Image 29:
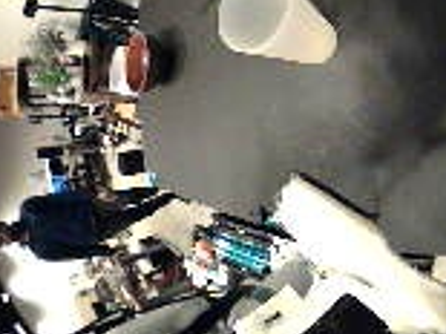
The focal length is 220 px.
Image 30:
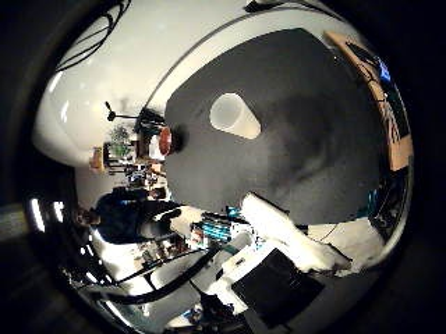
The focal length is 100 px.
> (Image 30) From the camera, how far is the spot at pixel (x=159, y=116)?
approximately 1.082 m
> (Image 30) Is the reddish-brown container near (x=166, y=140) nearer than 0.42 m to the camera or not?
no
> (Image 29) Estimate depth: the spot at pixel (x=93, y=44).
approximately 1.173 m
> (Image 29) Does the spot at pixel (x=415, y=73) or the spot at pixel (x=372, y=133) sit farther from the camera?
the spot at pixel (x=372, y=133)
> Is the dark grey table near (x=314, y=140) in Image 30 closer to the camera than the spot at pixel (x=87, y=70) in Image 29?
yes
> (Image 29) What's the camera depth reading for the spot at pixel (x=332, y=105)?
approximately 0.305 m
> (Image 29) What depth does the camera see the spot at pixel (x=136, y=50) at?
approximately 0.630 m
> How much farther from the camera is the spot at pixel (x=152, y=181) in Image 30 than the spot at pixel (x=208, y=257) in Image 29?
1.293 m
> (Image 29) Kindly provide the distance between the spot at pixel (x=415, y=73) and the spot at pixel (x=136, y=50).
approximately 0.734 m
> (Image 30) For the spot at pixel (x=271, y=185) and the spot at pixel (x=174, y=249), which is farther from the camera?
the spot at pixel (x=174, y=249)
